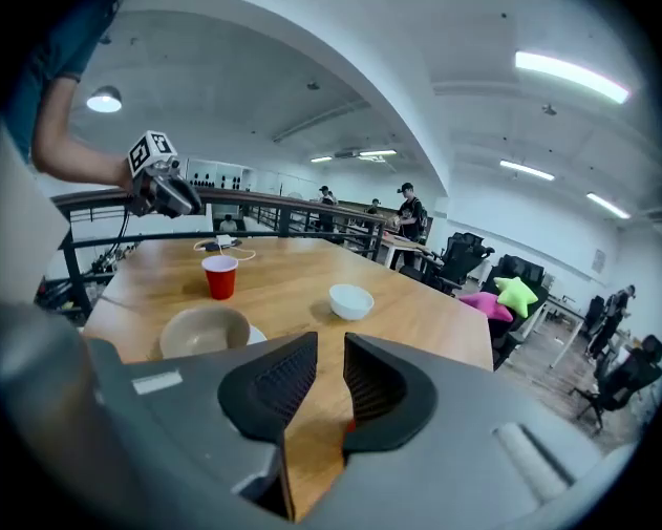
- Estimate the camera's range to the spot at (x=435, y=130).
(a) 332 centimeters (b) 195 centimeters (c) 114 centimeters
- b
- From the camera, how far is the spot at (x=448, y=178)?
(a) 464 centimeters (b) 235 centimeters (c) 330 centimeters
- c
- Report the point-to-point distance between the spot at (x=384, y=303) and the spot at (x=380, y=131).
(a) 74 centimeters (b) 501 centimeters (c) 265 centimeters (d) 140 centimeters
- b
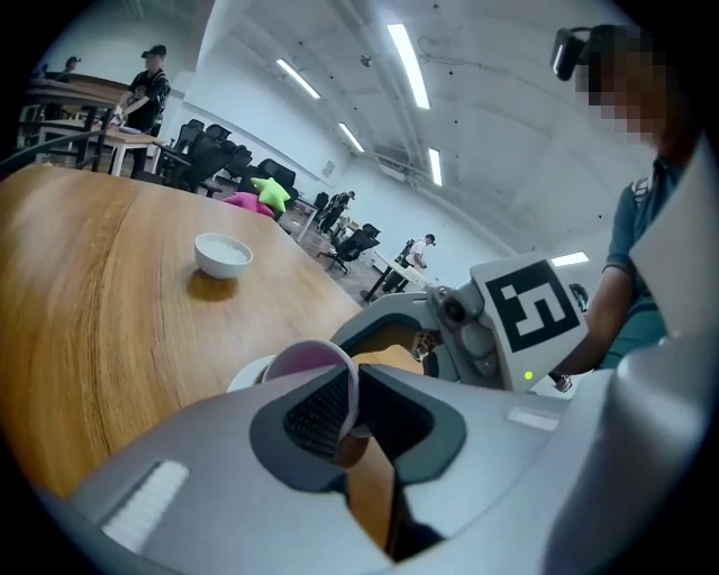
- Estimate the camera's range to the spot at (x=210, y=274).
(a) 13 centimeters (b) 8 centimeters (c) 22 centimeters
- c
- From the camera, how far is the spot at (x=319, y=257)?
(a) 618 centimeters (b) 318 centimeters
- b
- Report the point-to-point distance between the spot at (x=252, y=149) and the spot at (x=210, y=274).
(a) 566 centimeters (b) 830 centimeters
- a
